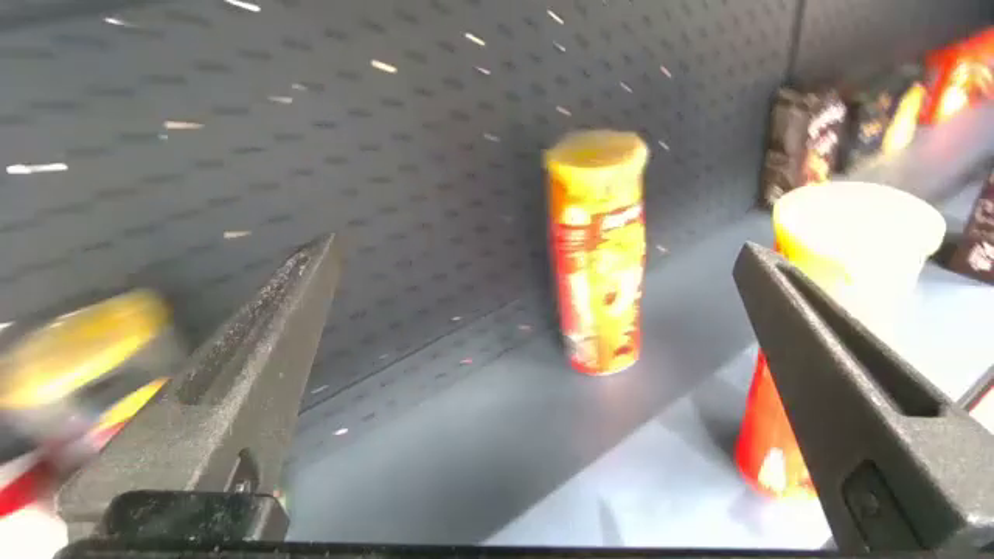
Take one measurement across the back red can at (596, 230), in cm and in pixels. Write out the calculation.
Real span ≈ 21.5 cm
Edge pixels: (596, 131), (596, 373)
Apparent span = 373 − 131 = 242 px
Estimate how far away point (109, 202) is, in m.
0.283
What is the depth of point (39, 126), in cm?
25.4
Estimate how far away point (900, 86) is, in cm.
65.1
